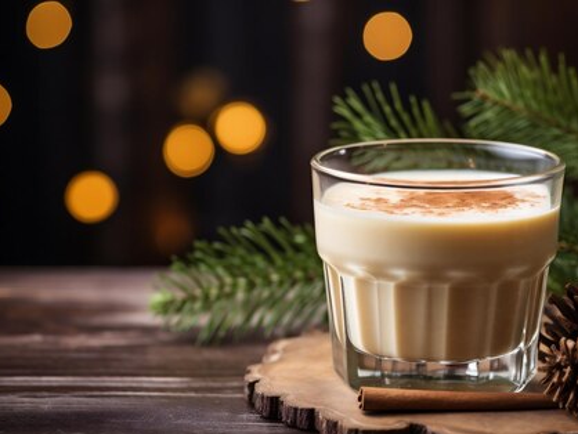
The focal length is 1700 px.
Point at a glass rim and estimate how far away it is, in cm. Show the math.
Pixel: (437, 141)
Edge pixels: (310, 163), (564, 166)
Apparent size = √((564 − 310)² + (166 − 163)²) = 254 px
Actual size ≈ 8.8 cm
Distance = focal length × actual size / apparent size = 1700 × 8.8 / 254 = 58.9 cm
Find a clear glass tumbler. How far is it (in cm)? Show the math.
Pixel: (436, 259)
Edge pixels: (436, 140), (436, 386)
Apparent size = 386 − 140 = 246 px
Actual size ≈ 8.3 cm
Distance = focal length × actual size / apparent size = 1700 × 8.3 / 246 = 57.4 cm
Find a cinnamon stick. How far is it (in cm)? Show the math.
Pixel: (448, 400)
Edge pixels: (358, 398), (555, 402)
Apparent size = √((555 − 358)² + (402 − 398)²) = 197 px
Actual size ≈ 6.4 cm
Distance = focal length × actual size / apparent size = 1700 × 6.4 / 197 = 55.2 cm
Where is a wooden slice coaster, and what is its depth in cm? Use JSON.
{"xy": [444, 433], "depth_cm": 53.8}
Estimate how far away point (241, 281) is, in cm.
68.2
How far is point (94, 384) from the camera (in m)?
0.609
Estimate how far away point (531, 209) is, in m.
0.572
